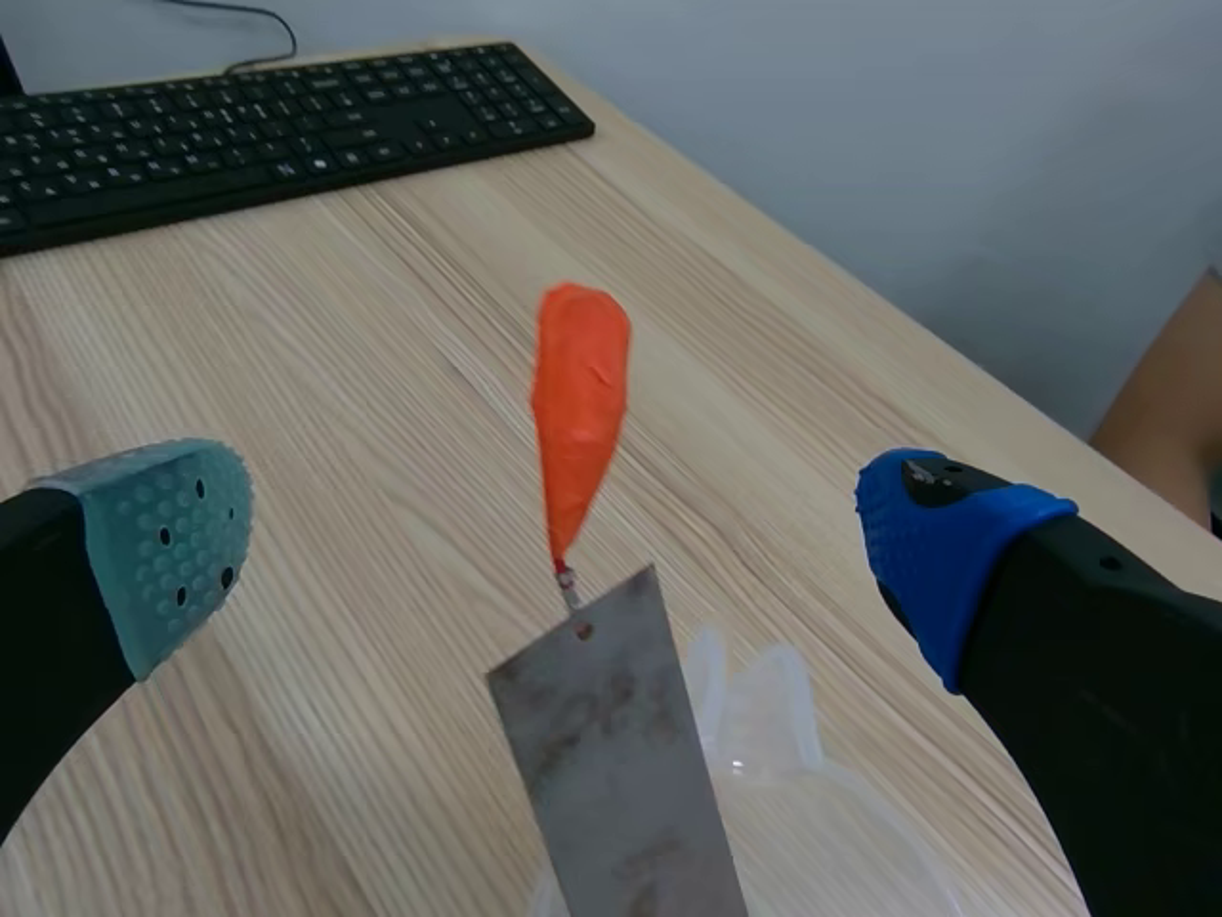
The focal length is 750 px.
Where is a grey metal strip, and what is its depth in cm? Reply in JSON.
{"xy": [617, 767], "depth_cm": 15.4}
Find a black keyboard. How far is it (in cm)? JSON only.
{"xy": [268, 123], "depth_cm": 43.3}
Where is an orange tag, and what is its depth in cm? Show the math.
Position in the image: (577, 413)
Opposite edges: (535, 426), (621, 432)
Size in pixels = sqrt((621 - 535)^2 + (432 - 426)^2) = 86 px
Actual size ≈ 1.6 cm
Depth = focal length * actual size / size in pixels = 750 * 1.6 / 86 = 14.0 cm
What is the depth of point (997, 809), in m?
0.261
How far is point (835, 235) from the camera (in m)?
0.732
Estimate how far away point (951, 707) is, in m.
0.284
